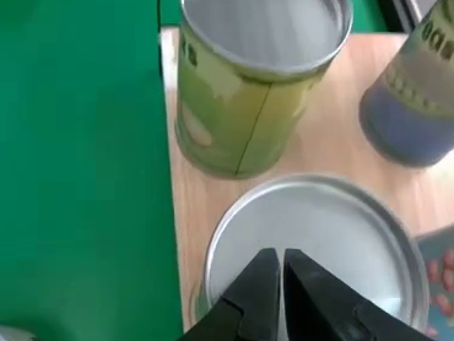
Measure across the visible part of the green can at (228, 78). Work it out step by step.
Physical size: about 5.9 cm
Opposite edges: (178, 77), (316, 82)
Size in pixels = sqrt((316 - 178)^2 + (82 - 77)^2) = 138 px
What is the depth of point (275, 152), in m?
0.210
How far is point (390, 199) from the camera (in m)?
0.245
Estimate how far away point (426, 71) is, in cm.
19.6
